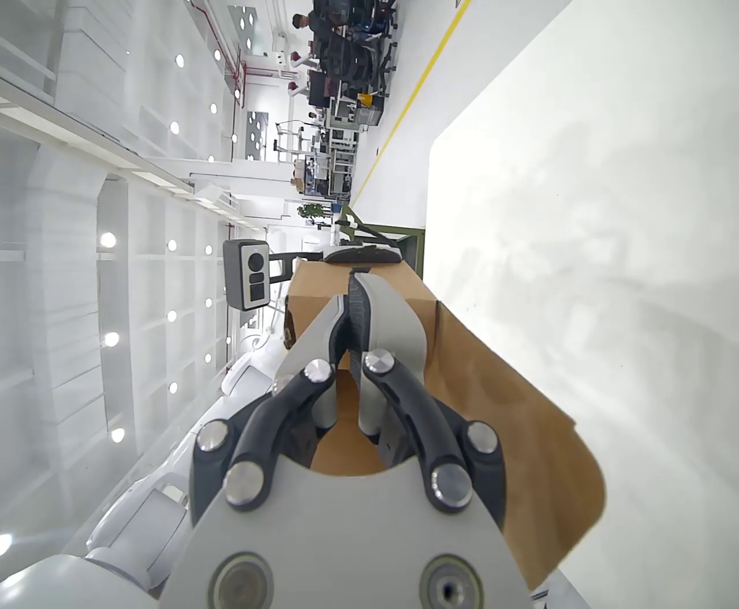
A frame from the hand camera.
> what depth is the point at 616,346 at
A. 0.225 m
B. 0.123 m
A
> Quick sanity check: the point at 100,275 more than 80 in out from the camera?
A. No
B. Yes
B
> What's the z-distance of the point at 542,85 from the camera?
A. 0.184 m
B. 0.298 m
B
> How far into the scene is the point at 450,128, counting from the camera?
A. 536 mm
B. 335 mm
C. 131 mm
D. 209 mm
A
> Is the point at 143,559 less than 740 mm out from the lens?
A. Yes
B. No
A
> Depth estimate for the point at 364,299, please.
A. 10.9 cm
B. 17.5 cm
A
